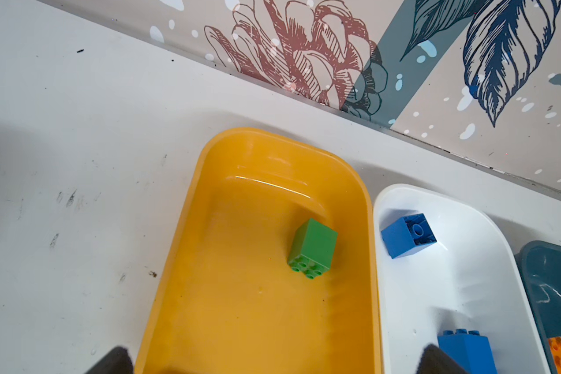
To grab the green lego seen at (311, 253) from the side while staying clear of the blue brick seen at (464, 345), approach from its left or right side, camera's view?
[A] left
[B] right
[A] left
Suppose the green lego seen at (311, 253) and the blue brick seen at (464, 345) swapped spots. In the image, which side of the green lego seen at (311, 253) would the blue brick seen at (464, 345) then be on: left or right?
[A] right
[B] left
[B] left
